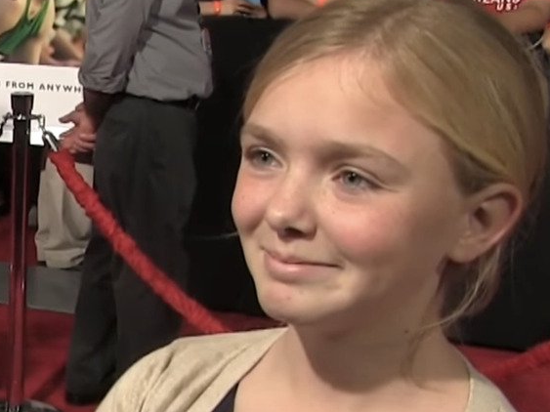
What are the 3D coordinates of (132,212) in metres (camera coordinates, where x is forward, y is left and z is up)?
(2.72, 0.36, -0.02)

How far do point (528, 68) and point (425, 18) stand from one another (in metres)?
0.13

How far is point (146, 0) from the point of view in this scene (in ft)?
8.37

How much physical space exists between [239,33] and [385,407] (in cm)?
232

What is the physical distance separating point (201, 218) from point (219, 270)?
7.6 inches

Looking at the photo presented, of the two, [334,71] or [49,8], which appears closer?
[334,71]

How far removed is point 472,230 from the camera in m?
1.08

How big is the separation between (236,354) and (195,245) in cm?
237

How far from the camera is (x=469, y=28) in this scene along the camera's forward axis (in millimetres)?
1036

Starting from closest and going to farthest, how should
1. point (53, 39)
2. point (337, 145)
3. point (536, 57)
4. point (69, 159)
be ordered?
point (337, 145)
point (536, 57)
point (69, 159)
point (53, 39)

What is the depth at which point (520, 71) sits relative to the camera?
1058mm

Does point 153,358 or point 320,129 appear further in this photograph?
point 153,358

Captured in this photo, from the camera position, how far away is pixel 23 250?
263 centimetres

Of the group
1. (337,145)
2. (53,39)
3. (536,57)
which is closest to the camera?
(337,145)

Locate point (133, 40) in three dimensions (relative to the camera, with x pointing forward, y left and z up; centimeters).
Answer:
(258, 34, 40)

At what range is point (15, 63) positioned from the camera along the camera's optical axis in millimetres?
3391

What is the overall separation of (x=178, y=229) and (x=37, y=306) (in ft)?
3.50

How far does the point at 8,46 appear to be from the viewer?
345 cm

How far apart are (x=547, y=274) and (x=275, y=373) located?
225cm

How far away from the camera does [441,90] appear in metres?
1.00

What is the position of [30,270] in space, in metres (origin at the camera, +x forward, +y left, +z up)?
(3.92, 0.89, -0.24)

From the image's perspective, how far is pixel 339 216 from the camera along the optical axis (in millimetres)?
966
